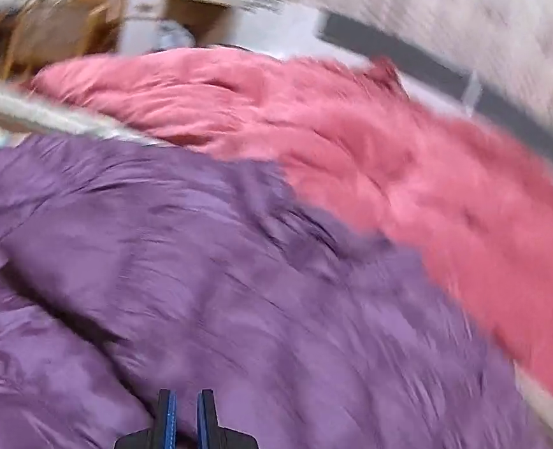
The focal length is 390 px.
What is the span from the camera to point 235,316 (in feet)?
0.68

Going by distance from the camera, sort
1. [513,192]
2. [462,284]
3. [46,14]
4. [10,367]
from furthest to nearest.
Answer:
[513,192]
[46,14]
[462,284]
[10,367]

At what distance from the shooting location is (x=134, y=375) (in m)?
0.15

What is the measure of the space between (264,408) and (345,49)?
89.84 inches

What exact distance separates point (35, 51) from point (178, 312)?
1526mm

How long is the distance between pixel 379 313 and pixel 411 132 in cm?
111.0

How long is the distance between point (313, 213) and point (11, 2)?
188.7 centimetres

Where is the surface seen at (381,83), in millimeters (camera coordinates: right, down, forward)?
(534, -695, 1794)

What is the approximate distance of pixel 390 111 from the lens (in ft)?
4.54

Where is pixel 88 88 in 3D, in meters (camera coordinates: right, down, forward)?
(-0.313, -0.257, 0.614)

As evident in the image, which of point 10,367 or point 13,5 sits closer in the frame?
point 10,367

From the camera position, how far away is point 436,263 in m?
0.48

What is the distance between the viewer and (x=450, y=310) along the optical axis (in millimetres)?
301

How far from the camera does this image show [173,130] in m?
0.55

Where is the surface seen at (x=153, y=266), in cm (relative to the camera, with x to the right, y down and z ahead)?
(-6.8, 2.3, 20.9)

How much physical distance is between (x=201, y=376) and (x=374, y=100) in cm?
144.0

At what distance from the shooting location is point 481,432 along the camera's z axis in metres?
0.20

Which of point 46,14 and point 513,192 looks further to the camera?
point 513,192

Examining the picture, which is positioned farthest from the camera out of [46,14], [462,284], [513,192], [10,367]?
[513,192]

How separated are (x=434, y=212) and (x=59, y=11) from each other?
1415 mm

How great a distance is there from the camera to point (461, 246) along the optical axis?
539mm

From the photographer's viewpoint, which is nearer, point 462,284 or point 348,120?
point 462,284

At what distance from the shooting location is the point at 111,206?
0.806ft
